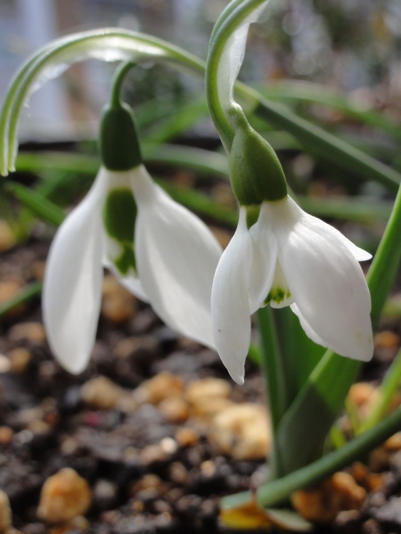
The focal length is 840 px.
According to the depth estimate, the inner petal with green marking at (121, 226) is 11.2 cm from the camera.
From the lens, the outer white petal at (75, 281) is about 11.4 cm away.
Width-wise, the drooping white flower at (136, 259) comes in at 2.5 cm.
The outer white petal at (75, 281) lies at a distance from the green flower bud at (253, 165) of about 3.7 cm.
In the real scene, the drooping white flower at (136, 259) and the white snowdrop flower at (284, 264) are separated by 3.0 cm, point to point.
